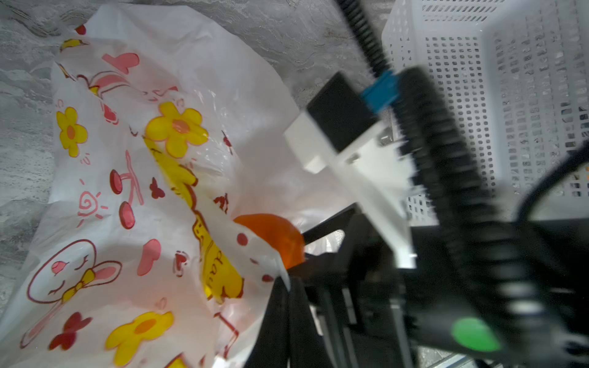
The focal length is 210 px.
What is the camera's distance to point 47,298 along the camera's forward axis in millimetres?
163

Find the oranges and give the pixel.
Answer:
(274, 236)

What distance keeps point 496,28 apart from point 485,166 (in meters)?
0.202

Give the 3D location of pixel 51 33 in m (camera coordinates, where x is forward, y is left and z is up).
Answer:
(0.234, 0.273, 0.150)

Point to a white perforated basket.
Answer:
(477,95)

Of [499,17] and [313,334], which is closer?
[313,334]

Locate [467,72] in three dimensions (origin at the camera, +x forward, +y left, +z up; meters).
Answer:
(0.332, -0.286, 0.154)

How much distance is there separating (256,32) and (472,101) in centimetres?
35.2

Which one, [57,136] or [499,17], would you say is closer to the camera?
[57,136]

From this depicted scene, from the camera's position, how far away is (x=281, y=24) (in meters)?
0.282

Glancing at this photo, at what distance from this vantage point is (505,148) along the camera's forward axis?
0.315 meters

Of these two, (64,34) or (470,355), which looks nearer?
(470,355)

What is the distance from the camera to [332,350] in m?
0.101

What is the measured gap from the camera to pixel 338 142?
0.332 ft

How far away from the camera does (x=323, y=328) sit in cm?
10.3

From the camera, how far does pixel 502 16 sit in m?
0.309

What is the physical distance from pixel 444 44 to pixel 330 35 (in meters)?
0.185

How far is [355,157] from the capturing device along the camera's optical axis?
0.102 meters

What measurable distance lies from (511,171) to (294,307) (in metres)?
0.408
